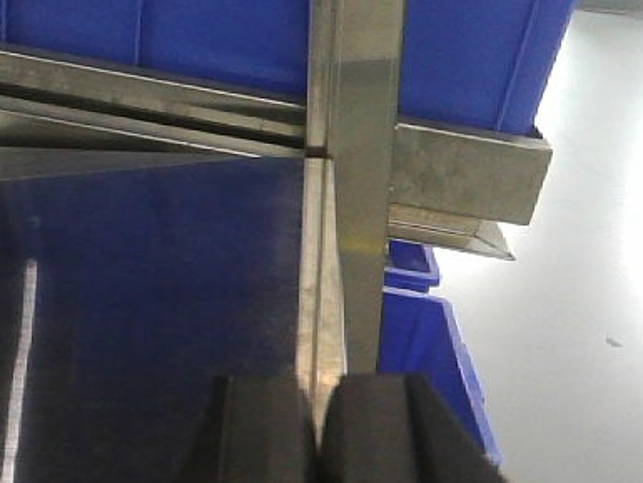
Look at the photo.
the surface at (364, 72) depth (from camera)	58cm
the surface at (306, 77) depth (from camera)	64cm
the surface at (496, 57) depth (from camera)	64cm
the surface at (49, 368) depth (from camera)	36cm
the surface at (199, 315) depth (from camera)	40cm
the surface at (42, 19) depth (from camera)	63cm
